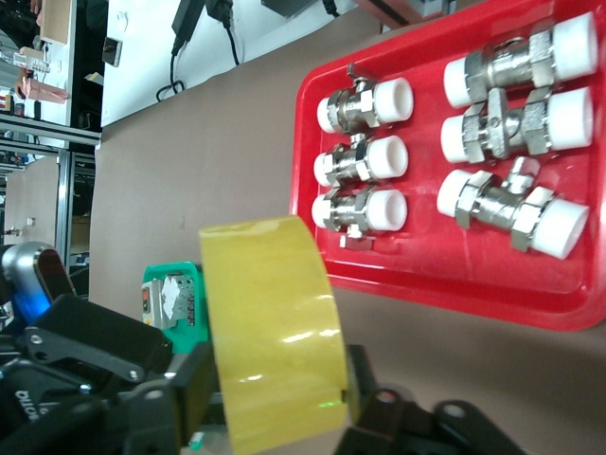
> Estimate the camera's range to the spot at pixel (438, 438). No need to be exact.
10 cm.
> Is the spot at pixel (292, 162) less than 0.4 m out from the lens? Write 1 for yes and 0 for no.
0
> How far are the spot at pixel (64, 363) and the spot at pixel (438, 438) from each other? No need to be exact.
20 cm.
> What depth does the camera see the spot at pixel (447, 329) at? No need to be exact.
35 cm.
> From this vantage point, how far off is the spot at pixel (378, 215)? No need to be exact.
36 cm.
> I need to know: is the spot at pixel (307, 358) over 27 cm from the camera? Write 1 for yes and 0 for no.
0
